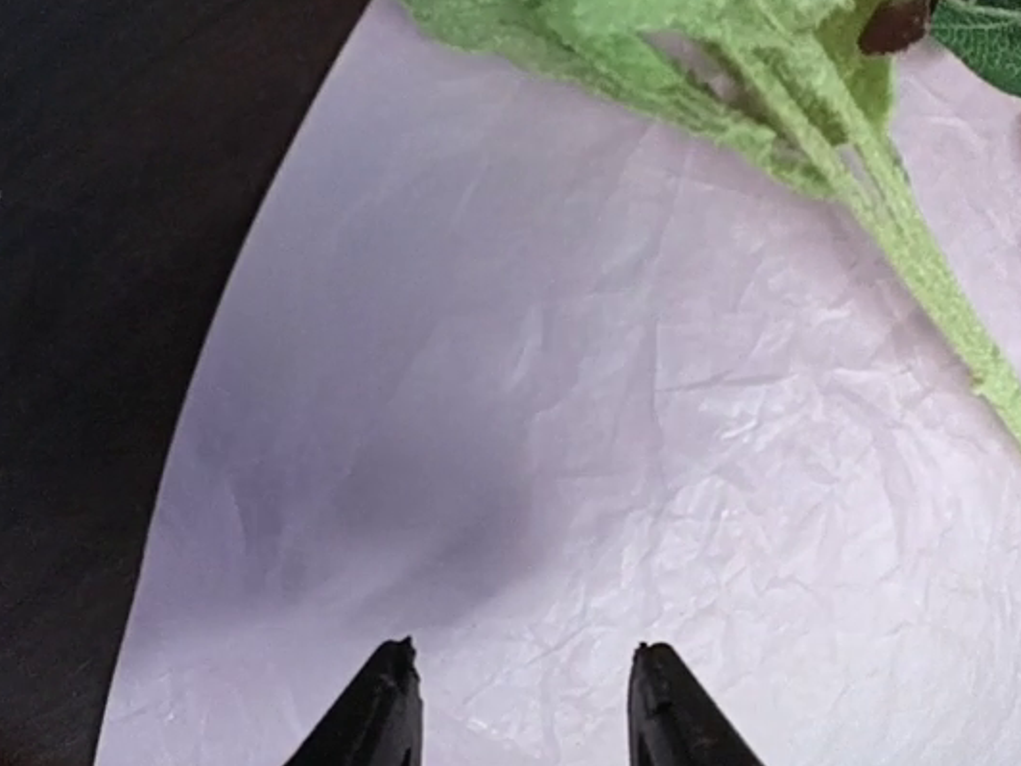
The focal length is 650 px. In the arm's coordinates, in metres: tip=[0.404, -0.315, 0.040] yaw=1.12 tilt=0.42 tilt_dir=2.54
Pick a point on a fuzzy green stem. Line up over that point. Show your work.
Fuzzy green stem: pixel (885, 227)
Spot straight below the gripper: (514, 607)
Gap right in the picture ≈ 0.067 m
Gap up in the picture ≈ 0.073 m
Picture right, in the arm's axes = (cos(yaw), sin(yaw)) = (cos(1.12), sin(1.12)) = (0.436, 0.900)
Picture up, in the arm's axes = (-sin(yaw), cos(yaw)) = (-0.900, 0.436)
Move = gap right × picture right + gap up × picture up = 0.067 × (0.436, 0.900) + 0.073 × (-0.900, 0.436) = (-0.036, 0.092) m
Goal = tip + move = (0.404, -0.315) + (-0.036, 0.092) = (0.368, -0.223) m
Length of the move = √((-0.036)² + 0.092²) = 0.099 m
Lined up already (within 0.02 m)? 0.099 ≥ 0.02, so no
